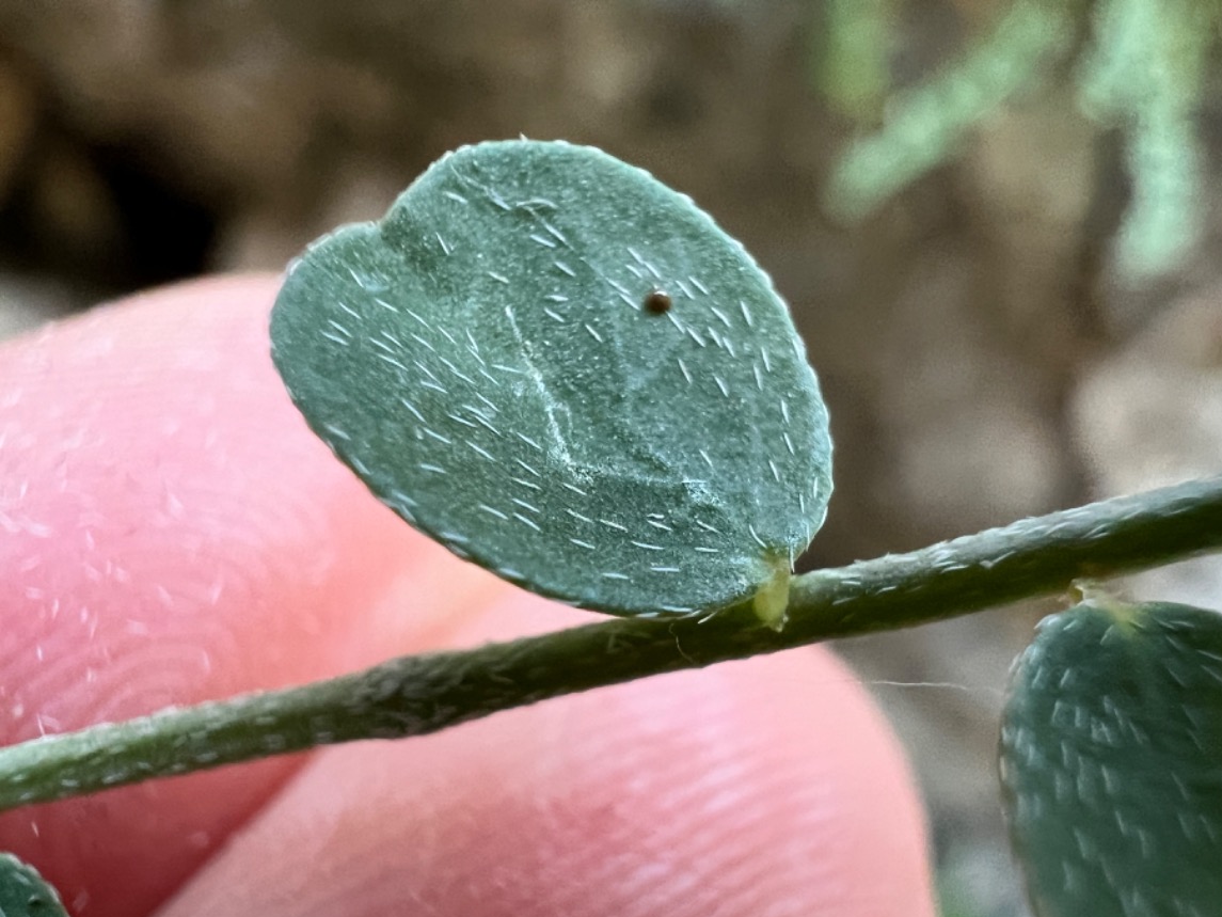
Input: How much distance separates the camera from the smaller green leaflet at <566, 383>? Reply in plain English.
Output: The depth is 0.031 m.
Input: How much distance separates the camera from the spot at <784, 381>? Reply in plain English.
Output: The depth is 0.032 m.
Input: How much distance separates the camera from the spot at <571, 234>? Reply in plain English.
Output: The depth is 0.033 m.
Input: How much distance separates the camera from the spot at <462, 246>? Reply in plain English.
Output: The depth is 0.032 m.
Input: How much distance separates the camera from the spot at <471, 461>? Reply in plain English.
Output: The depth is 0.030 m.
Input: What is the true 3D distance from the spot at <784, 381> to the smaller green leaflet at <566, 383>? Reply in plain English.
Output: Around 0.004 m.
Input: Estimate, in the real 3D scene, the distance from the spot at <462, 246> to the spot at <571, 234>. Reply in plain English.
Output: Estimated: 0.002 m.
